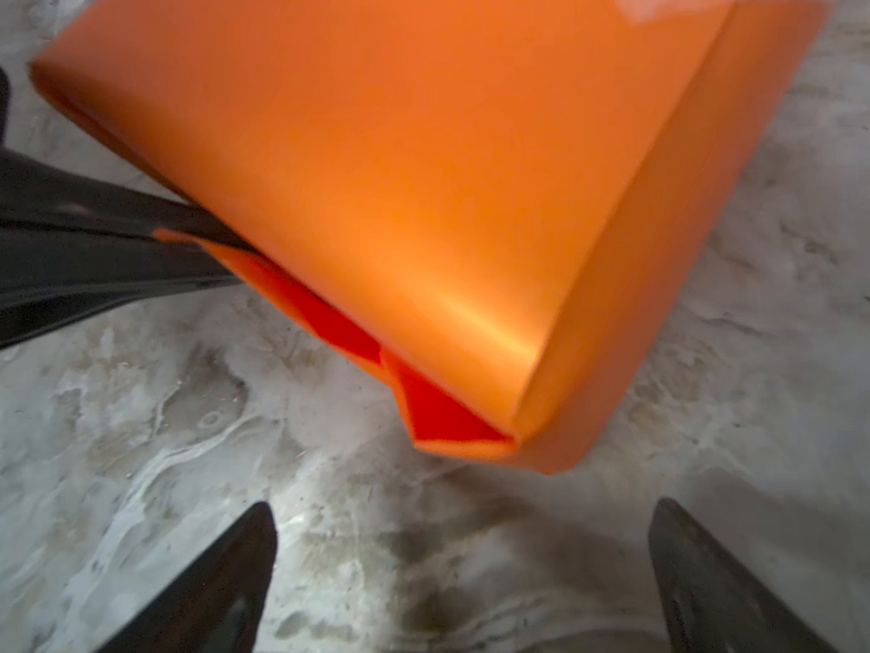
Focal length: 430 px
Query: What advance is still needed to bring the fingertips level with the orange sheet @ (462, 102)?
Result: 0.5 in
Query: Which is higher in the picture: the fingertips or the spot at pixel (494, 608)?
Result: the fingertips
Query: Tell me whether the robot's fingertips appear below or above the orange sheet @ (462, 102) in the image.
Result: below
